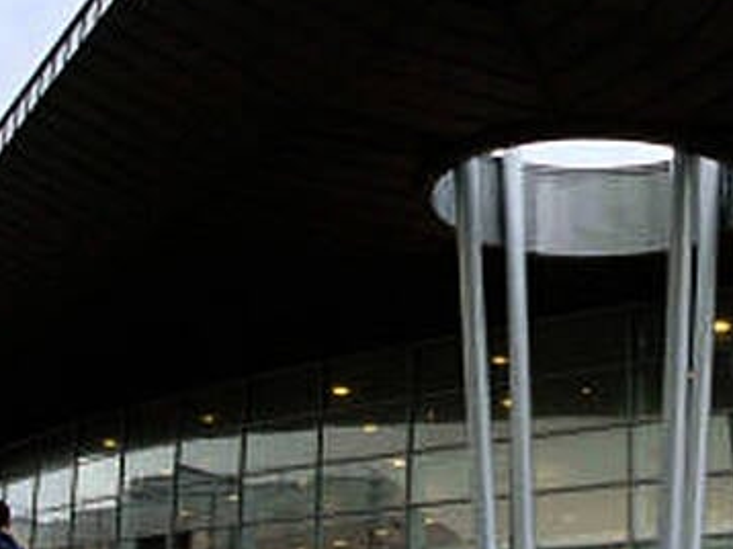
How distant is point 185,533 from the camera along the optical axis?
29360 mm

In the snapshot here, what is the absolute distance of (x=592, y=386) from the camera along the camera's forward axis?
23.2 meters

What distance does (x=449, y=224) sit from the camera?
2021cm

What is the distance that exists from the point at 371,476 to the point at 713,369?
19.2ft

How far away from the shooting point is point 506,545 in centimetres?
2336

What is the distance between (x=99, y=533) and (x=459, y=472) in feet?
31.4

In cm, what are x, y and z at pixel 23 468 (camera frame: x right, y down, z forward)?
(-655, 370, 3606)

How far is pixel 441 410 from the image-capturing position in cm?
2494

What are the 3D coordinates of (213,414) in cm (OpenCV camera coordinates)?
(-238, 219, 2913)

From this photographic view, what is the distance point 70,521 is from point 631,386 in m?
13.6

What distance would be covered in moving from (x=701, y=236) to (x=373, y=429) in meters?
8.35

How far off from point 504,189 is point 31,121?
4.99 m

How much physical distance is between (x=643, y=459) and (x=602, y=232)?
10.8ft

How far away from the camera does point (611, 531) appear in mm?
22542

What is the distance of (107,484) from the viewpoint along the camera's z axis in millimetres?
31882

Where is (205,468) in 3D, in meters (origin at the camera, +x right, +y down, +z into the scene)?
(-2.49, 3.02, 29.10)

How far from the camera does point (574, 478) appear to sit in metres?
23.2

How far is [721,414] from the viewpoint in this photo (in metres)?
21.9
